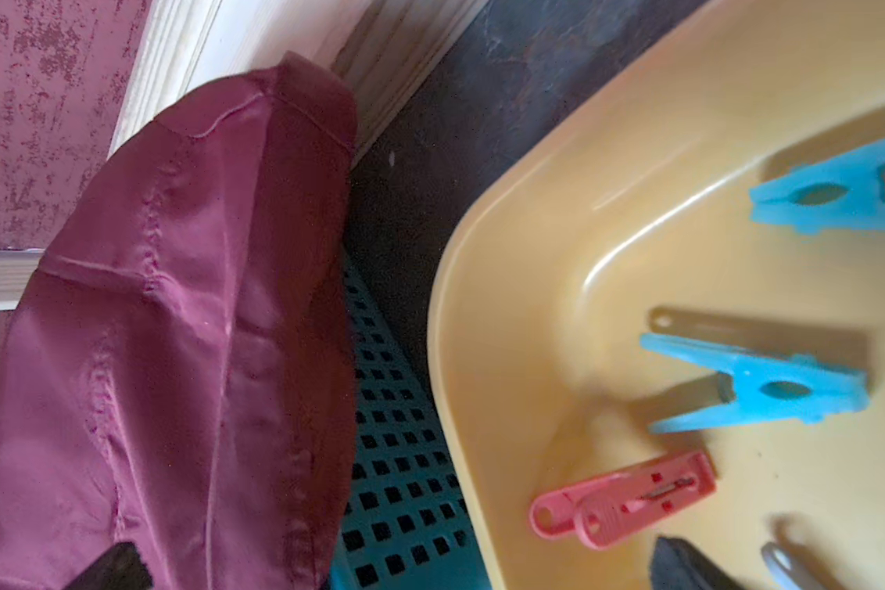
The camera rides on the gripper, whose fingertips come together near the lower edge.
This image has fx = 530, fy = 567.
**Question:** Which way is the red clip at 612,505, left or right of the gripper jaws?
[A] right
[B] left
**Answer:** [A]

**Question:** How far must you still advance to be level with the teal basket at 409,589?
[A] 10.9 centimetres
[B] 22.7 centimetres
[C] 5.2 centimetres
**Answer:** [C]

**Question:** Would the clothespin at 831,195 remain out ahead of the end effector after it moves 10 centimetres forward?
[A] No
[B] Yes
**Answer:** [A]

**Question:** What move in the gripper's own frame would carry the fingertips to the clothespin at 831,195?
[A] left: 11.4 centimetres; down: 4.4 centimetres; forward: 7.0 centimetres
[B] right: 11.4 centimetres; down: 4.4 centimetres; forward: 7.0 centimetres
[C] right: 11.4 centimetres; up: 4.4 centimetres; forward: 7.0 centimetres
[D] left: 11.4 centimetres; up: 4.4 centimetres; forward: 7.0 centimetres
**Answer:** [C]

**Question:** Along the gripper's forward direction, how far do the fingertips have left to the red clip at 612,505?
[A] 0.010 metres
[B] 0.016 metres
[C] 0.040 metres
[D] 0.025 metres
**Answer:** [C]

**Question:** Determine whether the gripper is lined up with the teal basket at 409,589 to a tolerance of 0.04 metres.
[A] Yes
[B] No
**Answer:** [B]

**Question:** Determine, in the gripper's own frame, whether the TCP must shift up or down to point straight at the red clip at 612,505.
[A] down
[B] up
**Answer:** [A]

